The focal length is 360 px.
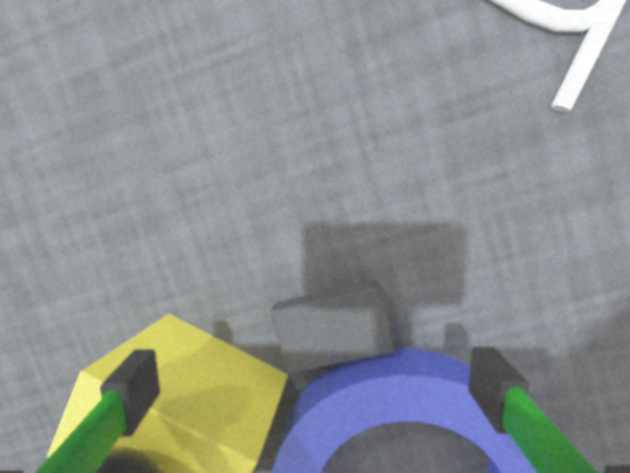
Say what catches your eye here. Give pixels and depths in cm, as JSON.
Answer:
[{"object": "block", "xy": [333, 327], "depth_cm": 14.3}, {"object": "box", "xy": [193, 416], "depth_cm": 11.4}]

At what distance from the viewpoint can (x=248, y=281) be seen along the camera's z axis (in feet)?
0.524

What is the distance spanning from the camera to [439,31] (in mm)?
141

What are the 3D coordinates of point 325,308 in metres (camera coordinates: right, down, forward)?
(0.004, 0.029, 0.143)

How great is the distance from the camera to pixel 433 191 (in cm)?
14.8

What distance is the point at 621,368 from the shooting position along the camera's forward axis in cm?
14.8

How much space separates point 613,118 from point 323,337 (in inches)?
5.45

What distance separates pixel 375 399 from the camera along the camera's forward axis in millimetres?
135

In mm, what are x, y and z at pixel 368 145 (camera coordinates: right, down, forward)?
(22, -37, 148)

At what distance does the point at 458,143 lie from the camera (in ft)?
0.474

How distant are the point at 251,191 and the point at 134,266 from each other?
0.065 meters

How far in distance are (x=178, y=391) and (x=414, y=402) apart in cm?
8.5

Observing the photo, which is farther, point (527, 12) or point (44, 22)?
point (44, 22)

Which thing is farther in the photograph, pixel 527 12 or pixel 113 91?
pixel 113 91

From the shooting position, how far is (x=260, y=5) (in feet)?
0.479

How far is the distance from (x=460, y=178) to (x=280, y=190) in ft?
0.240

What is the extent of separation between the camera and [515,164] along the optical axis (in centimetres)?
14.3
